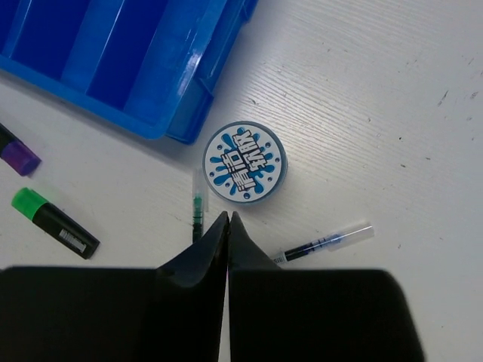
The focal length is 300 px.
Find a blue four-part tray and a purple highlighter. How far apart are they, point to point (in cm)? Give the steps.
Blue four-part tray: at (139, 63), depth ~ 29.9 cm
Purple highlighter: at (16, 154), depth ~ 31.7 cm
Gap in the image plane ~ 16.8 cm
Depth gap = 31.7 - 29.9 = 1.8 cm
Distance = sqrt(gap in the image plane**2 + depth gap**2) = sqrt(16.8**2 + 1.8**2) = 16.9 cm
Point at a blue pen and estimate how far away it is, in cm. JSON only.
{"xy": [361, 233], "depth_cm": 27.5}
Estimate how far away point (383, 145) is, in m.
0.270
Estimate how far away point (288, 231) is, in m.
0.287
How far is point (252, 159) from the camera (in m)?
0.221
